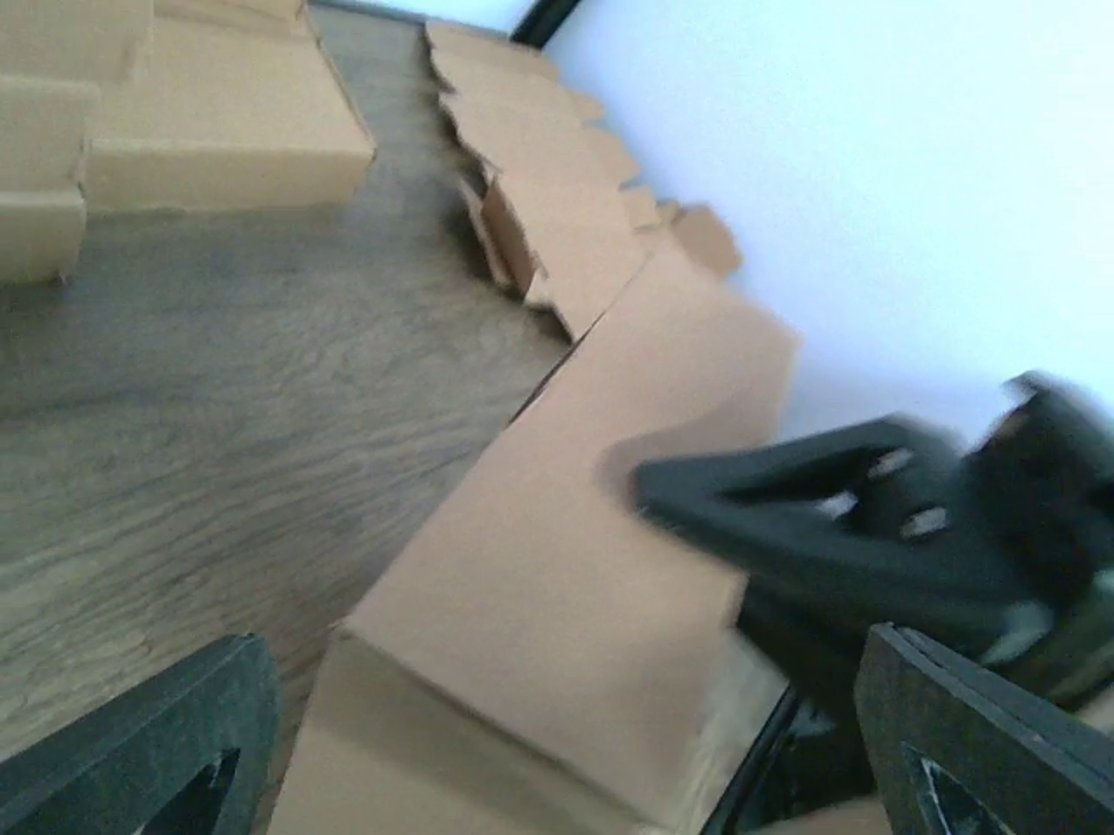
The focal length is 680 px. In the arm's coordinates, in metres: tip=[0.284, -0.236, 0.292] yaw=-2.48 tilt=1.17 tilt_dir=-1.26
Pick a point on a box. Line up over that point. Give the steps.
Box: at (516, 686)
Where the gripper would land: (472, 705)
Offset right in the image ≈ 0.007 m
Offset up in the image ≈ 0.004 m
Image right, in the arm's axes = (cos(yaw), sin(yaw)) = (cos(-2.48), sin(-2.48)) = (-0.789, -0.614)
Image up, in the arm's axes = (-sin(yaw), cos(yaw)) = (0.614, -0.789)
Move = offset right × image right + offset up × image up = 0.007 × (-0.789, -0.614) + 0.004 × (0.614, -0.789) = (-0.003, -0.007) m
New position = tip + move = (0.284, -0.236) + (-0.003, -0.007) = (0.281, -0.243) m
Distance to move = √((-0.003)² + (-0.007)²) = 0.008 m
Lined up already (within 0.02 m)? 0.008 < 0.02, so yes
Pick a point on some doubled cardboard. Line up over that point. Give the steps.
Doubled cardboard: at (40, 221)
Where the gripper would land: (472, 705)
Offset right in the image ≈ -0.122 m
Offset up in the image ≈ 0.223 m
Image right, in the arm's axes = (cos(yaw), sin(yaw)) = (cos(-2.48), sin(-2.48)) = (-0.789, -0.614)
Image up, in the arm's axes = (-sin(yaw), cos(yaw)) = (0.614, -0.789)
Move = offset right × image right + offset up × image up = -0.122 × (-0.789, -0.614) + 0.223 × (0.614, -0.789) = (0.233, -0.101) m
New position = tip + move = (0.284, -0.236) + (0.233, -0.101) = (0.517, -0.337) m
Distance to move = √(0.233² + (-0.101)²) = 0.254 m
Lined up already (within 0.02 m)? 0.254 ≥ 0.02, so no
